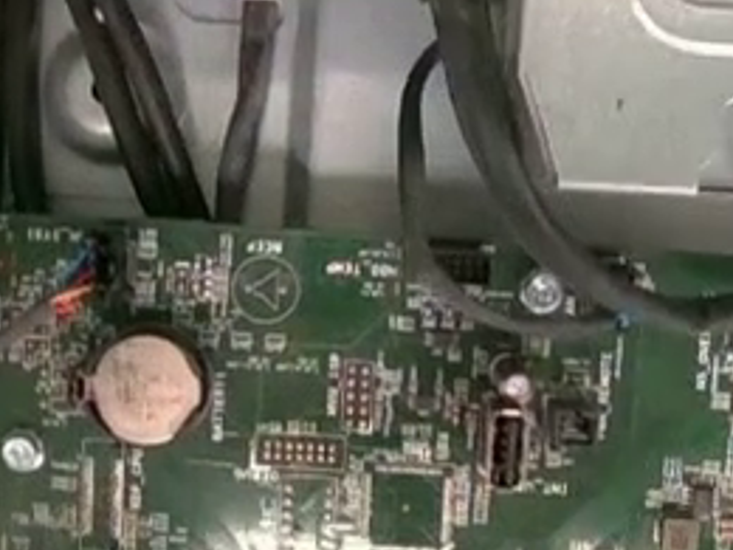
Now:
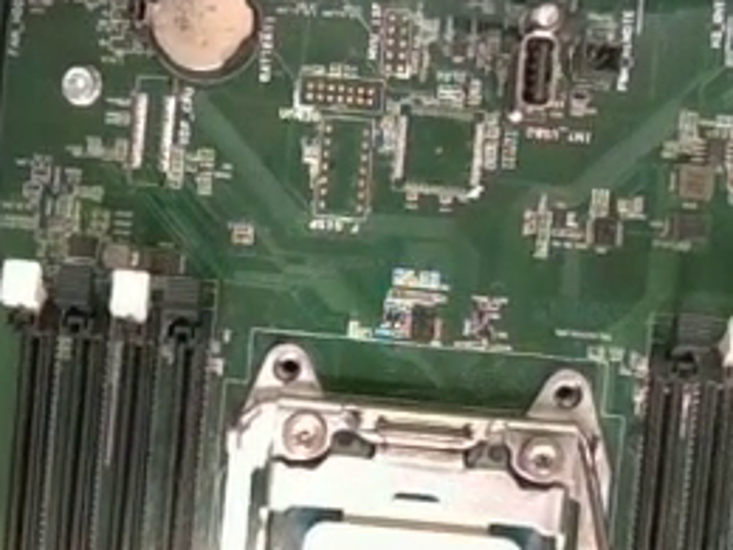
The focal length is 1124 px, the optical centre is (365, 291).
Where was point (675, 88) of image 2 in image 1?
[657, 434]
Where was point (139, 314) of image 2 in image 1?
out of view
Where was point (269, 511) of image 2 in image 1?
out of view
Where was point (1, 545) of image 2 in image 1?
out of view
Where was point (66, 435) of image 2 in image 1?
out of view
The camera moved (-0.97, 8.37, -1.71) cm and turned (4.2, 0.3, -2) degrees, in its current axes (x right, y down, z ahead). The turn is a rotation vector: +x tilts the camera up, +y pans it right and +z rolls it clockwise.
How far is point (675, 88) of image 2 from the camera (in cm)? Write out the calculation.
Same point in image 1: (657, 434)
Lens distortion: small
With the camera's turn undone = (657, 434) rotated by (-4.2, -0.3, 2) degrees = (648, 529)
Parallax in y = 529 - 88 = 441 px
Pixels from centre = 529 - 291 = 238 px
Depth = (focal length * move down - pixels from centre * move ahead) / parallax = (1124 * 8.37 - 238 * (-1.71)) / 441 = (9407.88 - (-406.98)) / 441 = 9814.86 / 441 = 22.3 cm
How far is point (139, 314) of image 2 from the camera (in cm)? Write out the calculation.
Same point in image 1: out of view, so can't triangulate
Depth by eye ~ 20.7 cm
